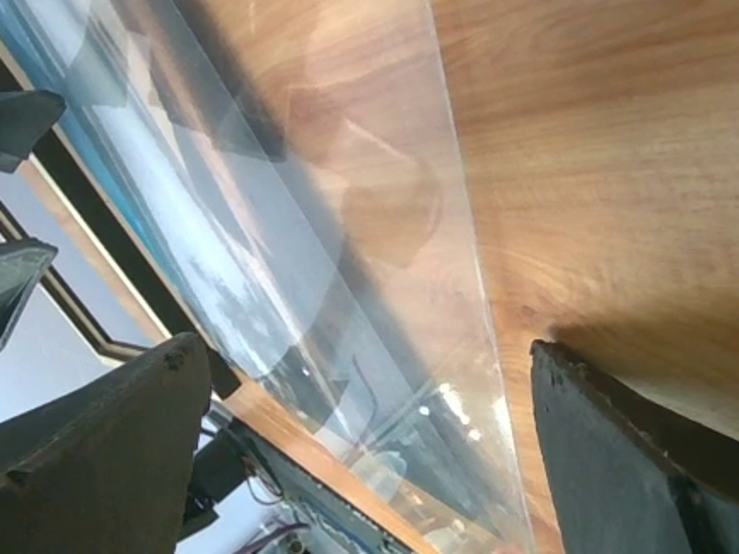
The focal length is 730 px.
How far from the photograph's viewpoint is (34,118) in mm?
383

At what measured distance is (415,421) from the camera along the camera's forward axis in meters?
0.241

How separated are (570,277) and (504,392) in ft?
0.187

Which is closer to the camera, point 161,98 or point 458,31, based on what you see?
point 458,31

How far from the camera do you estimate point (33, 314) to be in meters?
1.056

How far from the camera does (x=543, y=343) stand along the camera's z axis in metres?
0.140

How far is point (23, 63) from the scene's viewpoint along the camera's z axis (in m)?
0.404

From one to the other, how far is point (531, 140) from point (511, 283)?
0.038 m

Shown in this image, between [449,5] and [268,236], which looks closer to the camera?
[449,5]

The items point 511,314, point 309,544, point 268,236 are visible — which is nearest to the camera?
point 511,314

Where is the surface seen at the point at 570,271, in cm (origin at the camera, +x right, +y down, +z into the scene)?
(3.4, -0.1, 12.2)

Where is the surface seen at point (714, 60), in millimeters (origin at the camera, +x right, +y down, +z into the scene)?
(37, -23, 76)

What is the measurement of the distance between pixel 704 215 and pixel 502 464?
5.07 inches

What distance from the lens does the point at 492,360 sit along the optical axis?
0.550 ft

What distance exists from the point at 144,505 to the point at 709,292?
0.294 feet

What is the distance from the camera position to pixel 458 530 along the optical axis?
292 millimetres

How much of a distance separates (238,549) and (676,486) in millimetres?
1194

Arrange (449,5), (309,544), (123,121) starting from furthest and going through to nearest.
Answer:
(309,544), (123,121), (449,5)

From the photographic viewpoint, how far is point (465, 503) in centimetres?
26.0

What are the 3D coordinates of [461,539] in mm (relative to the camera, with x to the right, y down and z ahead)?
(38, 107, 297)

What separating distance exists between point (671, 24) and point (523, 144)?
0.116ft

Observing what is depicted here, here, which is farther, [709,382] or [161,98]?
[161,98]

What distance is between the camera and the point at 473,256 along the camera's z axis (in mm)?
145
